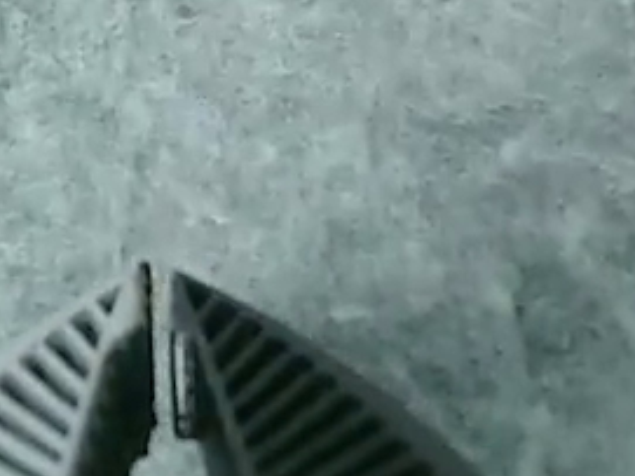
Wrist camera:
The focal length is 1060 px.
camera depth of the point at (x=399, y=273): 18 centimeters
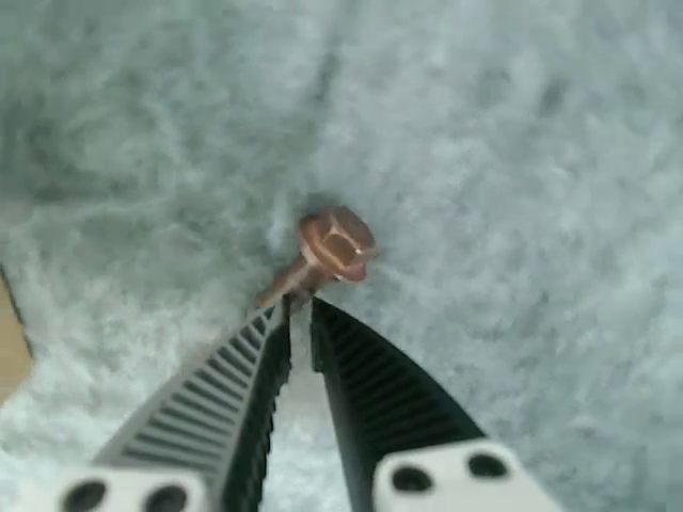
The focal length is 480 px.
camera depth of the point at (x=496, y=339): 15 centimeters
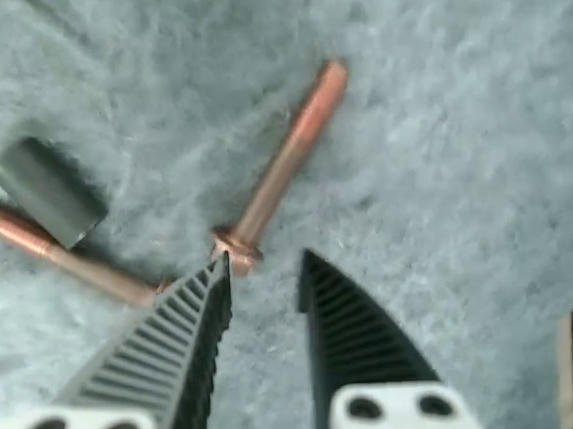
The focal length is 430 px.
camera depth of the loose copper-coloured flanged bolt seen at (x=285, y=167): 14 centimeters
